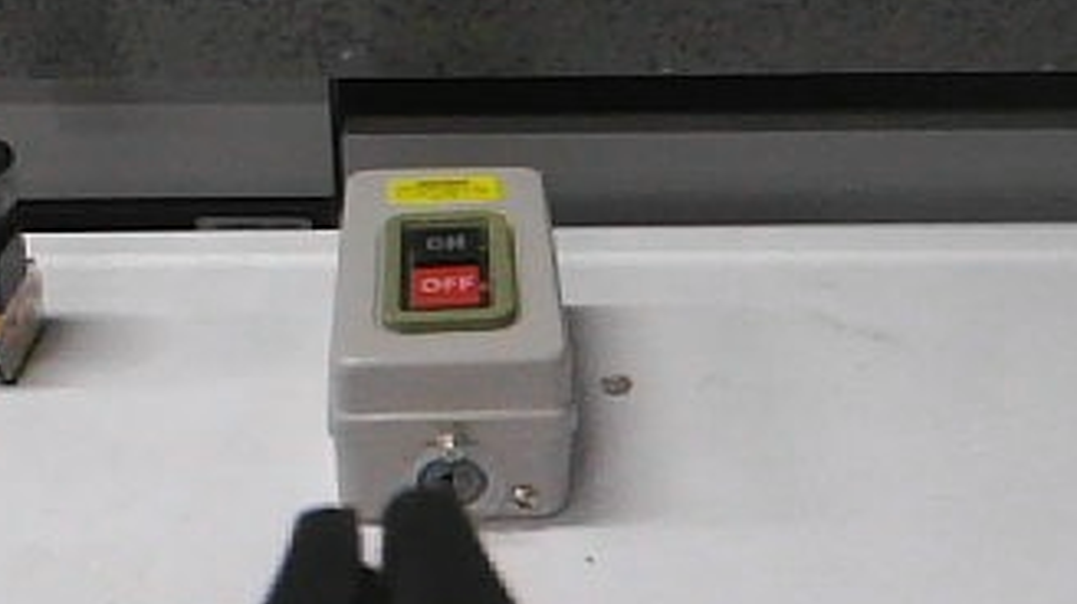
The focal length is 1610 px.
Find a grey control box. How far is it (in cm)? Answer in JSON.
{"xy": [451, 343], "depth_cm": 38.1}
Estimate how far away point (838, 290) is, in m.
0.491
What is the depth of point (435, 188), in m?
0.449
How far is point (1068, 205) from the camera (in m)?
0.524
